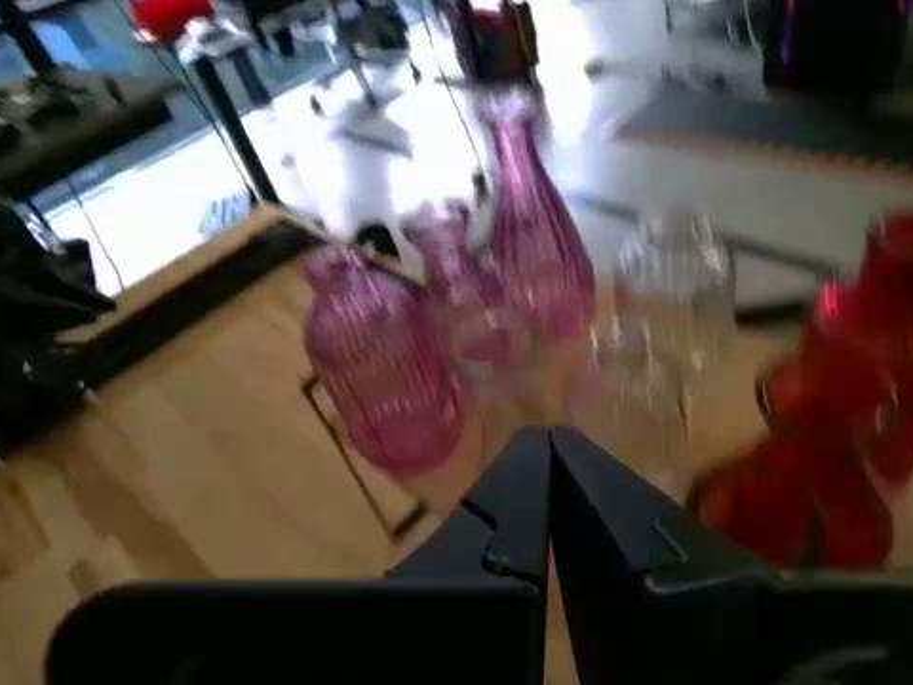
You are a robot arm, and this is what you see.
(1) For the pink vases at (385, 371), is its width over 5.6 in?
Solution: Nope.
